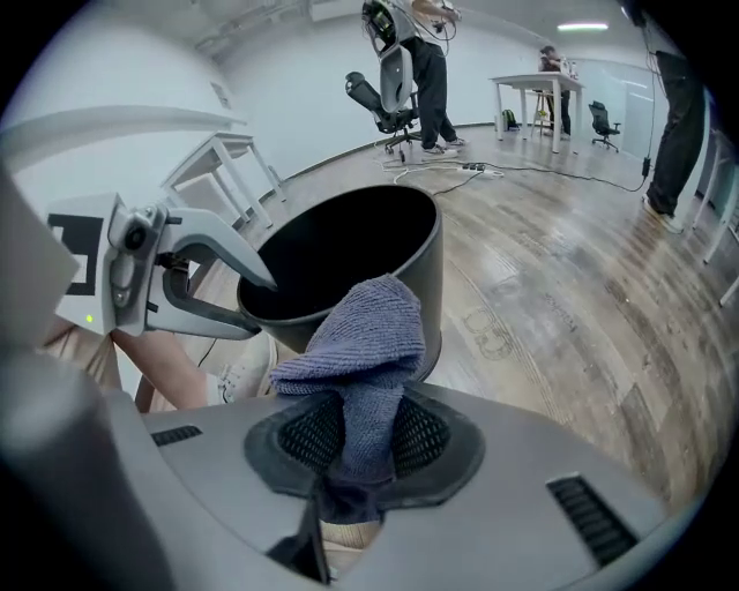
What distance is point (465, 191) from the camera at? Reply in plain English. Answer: Estimated at 65.5 centimeters.
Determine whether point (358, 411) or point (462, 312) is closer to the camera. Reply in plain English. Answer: That's point (358, 411).
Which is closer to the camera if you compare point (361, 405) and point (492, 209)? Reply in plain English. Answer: It looks like point (361, 405) is nearer.
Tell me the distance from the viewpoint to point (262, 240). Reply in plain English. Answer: Approximately 105.6 centimeters.
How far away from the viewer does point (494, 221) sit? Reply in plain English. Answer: I'd say 47.6 centimeters.
